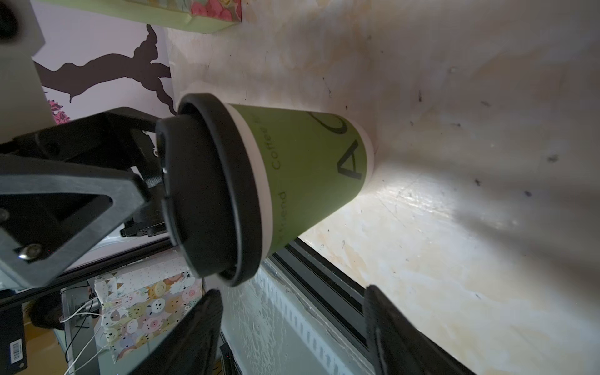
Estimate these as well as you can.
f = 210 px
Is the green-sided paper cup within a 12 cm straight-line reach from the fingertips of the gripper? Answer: yep
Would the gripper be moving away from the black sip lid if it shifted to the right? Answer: yep
